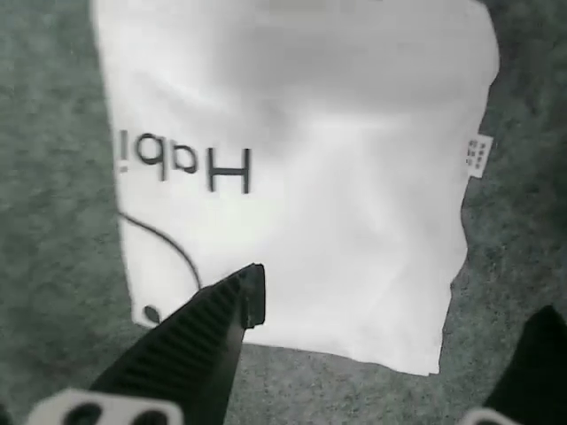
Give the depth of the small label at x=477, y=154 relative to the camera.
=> 17.3 cm or so.
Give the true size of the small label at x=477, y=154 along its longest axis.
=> around 1.8 cm
